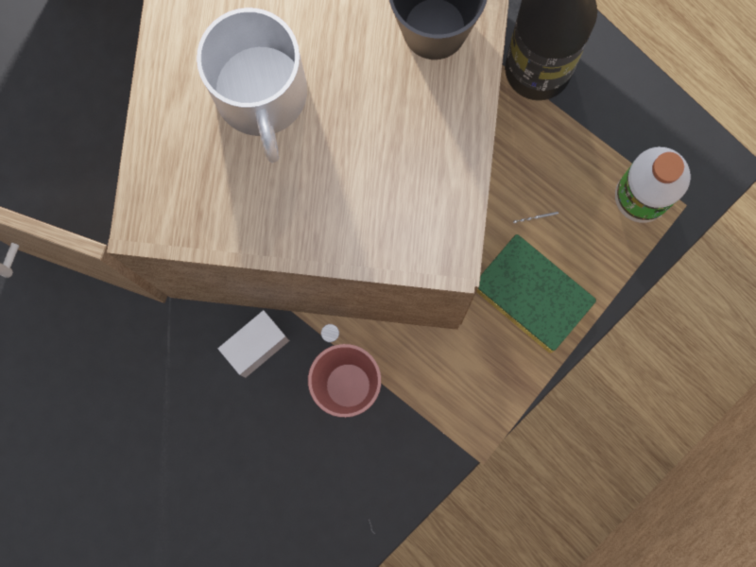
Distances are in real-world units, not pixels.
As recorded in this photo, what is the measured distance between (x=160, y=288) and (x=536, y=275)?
1.311ft

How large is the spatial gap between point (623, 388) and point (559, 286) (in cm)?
77.2

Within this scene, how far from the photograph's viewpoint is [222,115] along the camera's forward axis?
1.103 meters

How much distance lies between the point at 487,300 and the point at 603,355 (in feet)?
2.486

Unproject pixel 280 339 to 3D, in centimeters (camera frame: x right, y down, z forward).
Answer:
(-10.3, 5.9, 135.3)

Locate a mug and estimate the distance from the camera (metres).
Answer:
(253, 73), 1.123 metres

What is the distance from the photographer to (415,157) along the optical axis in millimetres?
1114

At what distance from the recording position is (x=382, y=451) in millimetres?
1387

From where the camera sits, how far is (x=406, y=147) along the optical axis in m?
1.116

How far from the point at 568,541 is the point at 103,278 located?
1.015 meters

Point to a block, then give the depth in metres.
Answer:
(253,344), 1.352 metres

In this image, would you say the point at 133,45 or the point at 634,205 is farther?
the point at 133,45

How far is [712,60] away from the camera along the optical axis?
7.120ft

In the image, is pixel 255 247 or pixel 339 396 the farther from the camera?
pixel 339 396

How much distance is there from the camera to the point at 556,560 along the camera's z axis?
206.1 centimetres

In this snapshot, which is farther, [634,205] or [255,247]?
[634,205]

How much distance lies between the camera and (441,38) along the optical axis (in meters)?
1.031

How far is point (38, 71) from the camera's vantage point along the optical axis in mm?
1452

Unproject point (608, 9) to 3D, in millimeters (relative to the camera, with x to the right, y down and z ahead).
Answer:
(393, -467, 2185)
